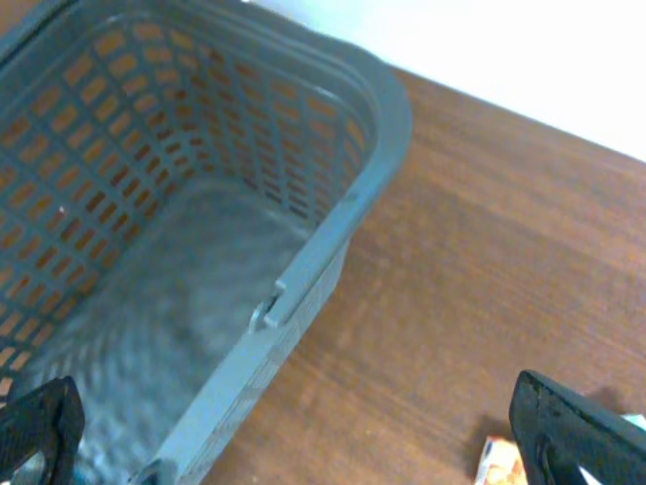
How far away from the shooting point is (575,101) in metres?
0.536

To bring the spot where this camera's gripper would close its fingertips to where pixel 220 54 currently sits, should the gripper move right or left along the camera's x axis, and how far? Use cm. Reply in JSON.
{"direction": "left", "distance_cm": 7.7}

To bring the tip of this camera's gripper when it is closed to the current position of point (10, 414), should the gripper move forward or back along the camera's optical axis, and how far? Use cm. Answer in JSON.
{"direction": "back", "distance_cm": 2.2}

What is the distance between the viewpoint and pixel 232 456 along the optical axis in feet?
1.478

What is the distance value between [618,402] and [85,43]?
1.961 feet

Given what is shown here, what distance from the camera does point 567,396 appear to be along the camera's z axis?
0.267 feet

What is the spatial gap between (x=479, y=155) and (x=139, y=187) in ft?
1.379

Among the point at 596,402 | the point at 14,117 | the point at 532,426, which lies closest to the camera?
the point at 532,426

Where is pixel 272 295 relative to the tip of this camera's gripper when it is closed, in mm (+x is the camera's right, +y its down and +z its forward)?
(-19, -8, 121)

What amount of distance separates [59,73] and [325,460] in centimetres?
43.2

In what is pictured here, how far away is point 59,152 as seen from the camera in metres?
0.376

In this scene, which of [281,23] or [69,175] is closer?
[281,23]

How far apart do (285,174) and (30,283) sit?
274 mm

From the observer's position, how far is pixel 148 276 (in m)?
0.495

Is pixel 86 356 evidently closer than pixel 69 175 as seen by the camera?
No

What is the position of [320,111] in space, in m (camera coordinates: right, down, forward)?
(-0.002, -0.096, 0.321)

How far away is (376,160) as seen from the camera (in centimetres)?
24.7

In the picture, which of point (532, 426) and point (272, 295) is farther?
point (272, 295)

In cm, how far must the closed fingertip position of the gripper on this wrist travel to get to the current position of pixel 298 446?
39.8

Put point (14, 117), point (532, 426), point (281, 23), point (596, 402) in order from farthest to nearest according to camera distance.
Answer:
point (596, 402)
point (14, 117)
point (281, 23)
point (532, 426)

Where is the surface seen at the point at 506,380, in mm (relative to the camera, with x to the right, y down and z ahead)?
(191, 144, 463)

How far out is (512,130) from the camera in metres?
0.583

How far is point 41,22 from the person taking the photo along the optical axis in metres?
0.319

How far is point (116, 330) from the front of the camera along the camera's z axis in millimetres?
473

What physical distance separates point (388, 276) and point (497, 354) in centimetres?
14.2

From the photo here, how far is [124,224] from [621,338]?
0.553 metres

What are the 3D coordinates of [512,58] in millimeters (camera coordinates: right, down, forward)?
(226, -220, 533)
